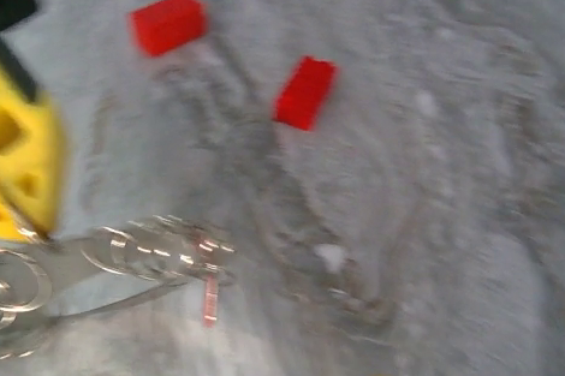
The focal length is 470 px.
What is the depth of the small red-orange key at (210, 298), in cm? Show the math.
Physical size ≈ 3.0 cm
Edge pixels: (209, 326), (211, 278)
Size in pixels = √((211 - 209)² + (326 - 278)²) = 48 px
Distance = focal length · physical size / size in pixels = 470 · 3.0 / 48 = 29.4 cm
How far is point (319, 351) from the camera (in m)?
0.268
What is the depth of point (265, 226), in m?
0.315
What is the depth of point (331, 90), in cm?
39.9
